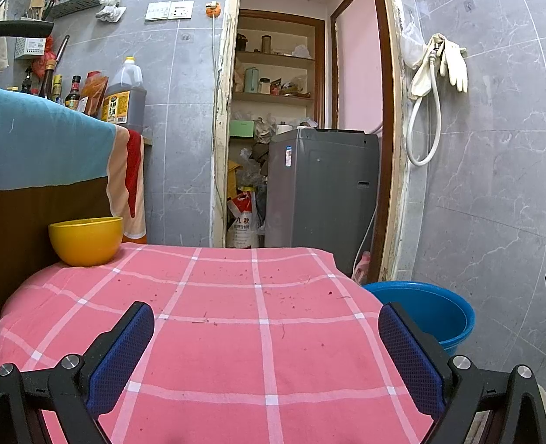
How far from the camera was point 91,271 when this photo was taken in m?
0.295

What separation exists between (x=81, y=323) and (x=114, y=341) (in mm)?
188

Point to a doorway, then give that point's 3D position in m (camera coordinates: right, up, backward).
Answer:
[306,130], at (0.153, 0.418, -1.168)

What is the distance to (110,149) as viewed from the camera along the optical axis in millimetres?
442

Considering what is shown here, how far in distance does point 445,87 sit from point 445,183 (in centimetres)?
37.0

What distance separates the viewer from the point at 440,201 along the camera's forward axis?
2.823 ft

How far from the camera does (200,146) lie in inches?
30.58

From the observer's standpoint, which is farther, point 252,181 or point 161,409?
point 252,181

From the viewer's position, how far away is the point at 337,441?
0.124 meters

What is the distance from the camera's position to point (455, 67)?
2.017ft

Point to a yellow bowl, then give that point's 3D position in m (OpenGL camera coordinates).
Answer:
(85, 239), at (-0.254, -0.023, -0.300)

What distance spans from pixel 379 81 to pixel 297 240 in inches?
39.01

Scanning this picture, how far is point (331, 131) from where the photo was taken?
1.204m

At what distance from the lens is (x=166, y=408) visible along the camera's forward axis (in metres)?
0.137

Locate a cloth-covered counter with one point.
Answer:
(0, 160)

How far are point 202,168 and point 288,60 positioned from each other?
5.322ft

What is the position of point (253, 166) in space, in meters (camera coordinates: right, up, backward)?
(-0.128, 0.368, -1.740)

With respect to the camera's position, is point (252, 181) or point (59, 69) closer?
point (59, 69)

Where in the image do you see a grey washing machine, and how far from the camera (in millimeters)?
(319, 191), 1245 millimeters

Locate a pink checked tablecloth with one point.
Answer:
(218, 352)

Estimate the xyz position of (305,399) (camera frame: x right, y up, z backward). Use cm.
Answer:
(2.4, -12.5, -15.9)

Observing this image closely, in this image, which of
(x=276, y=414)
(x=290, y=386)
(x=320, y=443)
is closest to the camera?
(x=320, y=443)
